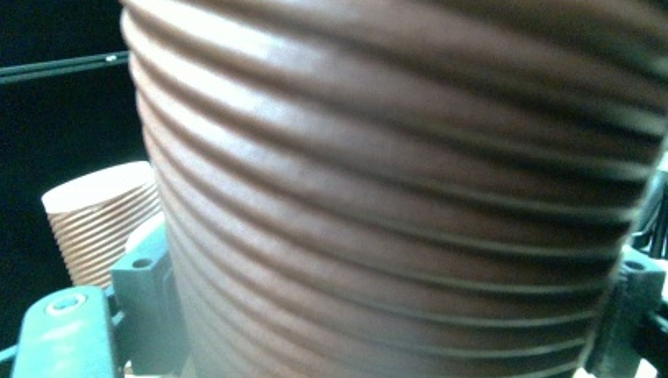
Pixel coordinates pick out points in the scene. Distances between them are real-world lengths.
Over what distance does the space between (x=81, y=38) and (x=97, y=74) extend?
0.110m

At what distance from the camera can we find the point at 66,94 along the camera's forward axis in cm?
107.9

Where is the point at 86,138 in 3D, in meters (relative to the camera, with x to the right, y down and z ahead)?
(-0.793, -0.160, 1.132)

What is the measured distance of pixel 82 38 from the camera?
3.618 feet

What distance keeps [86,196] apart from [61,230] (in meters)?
0.023

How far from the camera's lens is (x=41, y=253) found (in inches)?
41.30

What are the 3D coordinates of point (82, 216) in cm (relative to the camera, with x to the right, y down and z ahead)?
(-14.4, 1.6, 20.3)

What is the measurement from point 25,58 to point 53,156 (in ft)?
0.918

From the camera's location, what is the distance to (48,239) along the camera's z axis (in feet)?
3.486

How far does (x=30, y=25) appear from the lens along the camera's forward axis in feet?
3.274

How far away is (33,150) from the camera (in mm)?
1026

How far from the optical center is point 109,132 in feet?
3.879

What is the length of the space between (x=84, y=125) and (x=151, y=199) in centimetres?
114.6

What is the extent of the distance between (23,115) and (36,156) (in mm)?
118

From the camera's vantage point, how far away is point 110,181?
22.9 centimetres

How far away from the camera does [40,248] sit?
1044 millimetres

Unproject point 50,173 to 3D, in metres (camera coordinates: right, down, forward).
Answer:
(-0.853, -0.047, 1.060)
